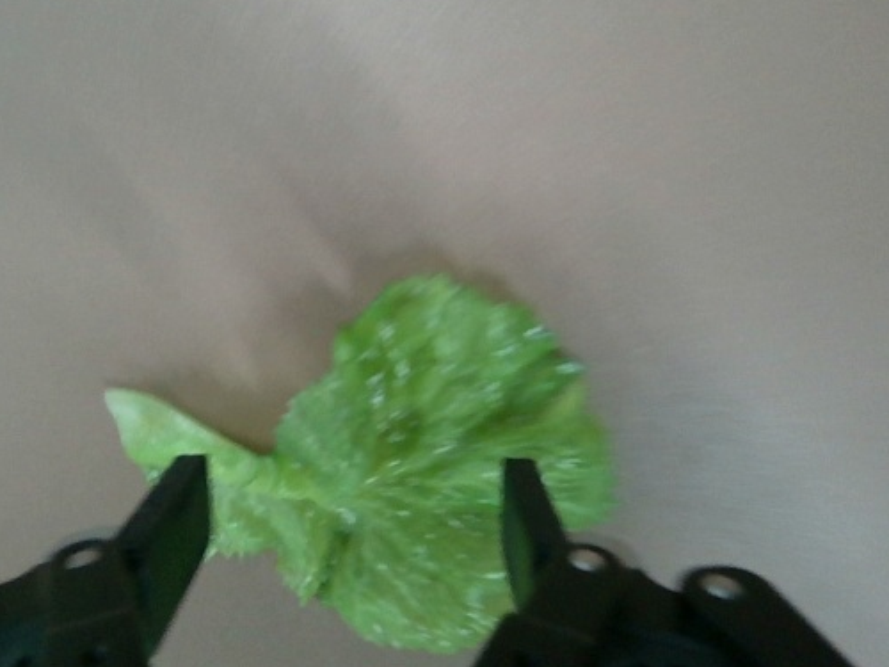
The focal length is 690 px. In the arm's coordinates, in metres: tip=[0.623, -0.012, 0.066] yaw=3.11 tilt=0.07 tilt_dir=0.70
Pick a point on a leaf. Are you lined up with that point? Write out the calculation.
Leaf: pixel (434, 468)
Spot straight below the gripper: (376, 414)
Gap right in the image ≈ 0.019 m
Gap up in the image ≈ -0.019 m
Image right, in the arm's axes = (cos(yaw), sin(yaw)) = (cos(3.11), sin(3.11)) = (-1.000, 0.032)
Image up, in the arm's axes = (-sin(yaw), cos(yaw)) = (-0.032, -1.000)
Move = gap right × image right + gap up × image up = 0.019 × (-1.000, 0.032) + (-0.019) × (-0.032, -1.000) = (-0.018, 0.020) m
Target = tip + move = (0.623, -0.012) + (-0.018, 0.020) = (0.605, 0.008) m
Length of the move = √((-0.018)² + 0.020²) = 0.027 m
Lined up (within 0.02 m)? 0.027 ≥ 0.02, so no
